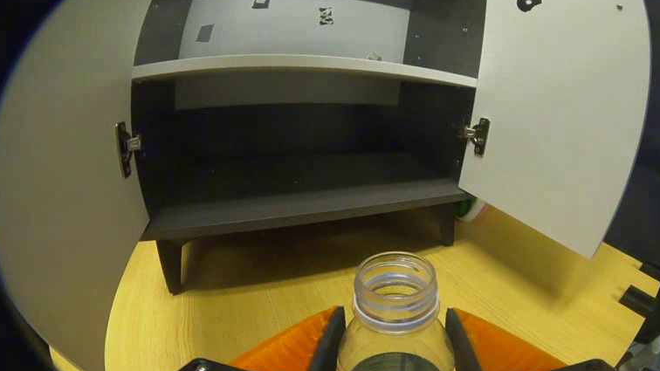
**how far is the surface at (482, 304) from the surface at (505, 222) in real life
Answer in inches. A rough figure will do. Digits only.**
11

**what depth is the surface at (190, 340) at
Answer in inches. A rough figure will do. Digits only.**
10

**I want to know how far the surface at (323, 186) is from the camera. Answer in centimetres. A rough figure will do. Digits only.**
40

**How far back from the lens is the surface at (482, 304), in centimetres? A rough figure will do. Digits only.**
30

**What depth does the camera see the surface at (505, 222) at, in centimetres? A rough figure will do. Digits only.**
51

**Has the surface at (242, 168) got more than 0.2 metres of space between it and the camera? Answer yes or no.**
yes

